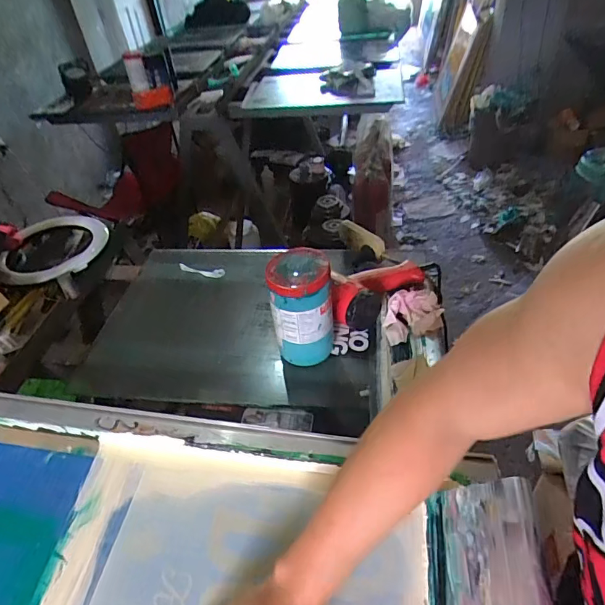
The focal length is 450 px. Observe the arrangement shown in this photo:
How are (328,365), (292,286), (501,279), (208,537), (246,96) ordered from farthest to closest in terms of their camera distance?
(501,279) > (246,96) > (328,365) > (292,286) > (208,537)

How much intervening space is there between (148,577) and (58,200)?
6.500 feet

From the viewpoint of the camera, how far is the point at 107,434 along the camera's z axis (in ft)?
1.968

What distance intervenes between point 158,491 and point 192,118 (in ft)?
5.612

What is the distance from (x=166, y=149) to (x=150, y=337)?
5.745 ft

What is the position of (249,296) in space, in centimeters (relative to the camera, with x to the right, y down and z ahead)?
(-10.6, -1.3, 89.8)

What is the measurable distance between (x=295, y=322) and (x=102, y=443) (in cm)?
30.6

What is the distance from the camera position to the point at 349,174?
263.7 centimetres

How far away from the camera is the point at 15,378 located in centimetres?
88.6

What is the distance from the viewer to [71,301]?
3.059ft

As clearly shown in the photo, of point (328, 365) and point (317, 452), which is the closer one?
point (317, 452)

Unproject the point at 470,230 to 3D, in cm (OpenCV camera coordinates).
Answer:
(100.0, -42.9, 269.7)

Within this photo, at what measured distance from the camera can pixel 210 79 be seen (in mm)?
1910

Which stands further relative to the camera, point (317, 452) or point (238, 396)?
point (238, 396)

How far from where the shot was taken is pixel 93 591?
47.5 cm

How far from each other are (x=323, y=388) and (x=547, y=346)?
474 millimetres

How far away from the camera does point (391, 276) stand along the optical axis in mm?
836

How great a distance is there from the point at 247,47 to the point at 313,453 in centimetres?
215.9

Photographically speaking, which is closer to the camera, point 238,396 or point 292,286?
point 292,286

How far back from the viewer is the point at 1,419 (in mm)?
623

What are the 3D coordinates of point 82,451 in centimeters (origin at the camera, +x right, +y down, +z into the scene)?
(-29.4, 19.9, 60.3)

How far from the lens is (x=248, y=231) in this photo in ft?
7.364

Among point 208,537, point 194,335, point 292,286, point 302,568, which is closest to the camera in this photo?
point 302,568
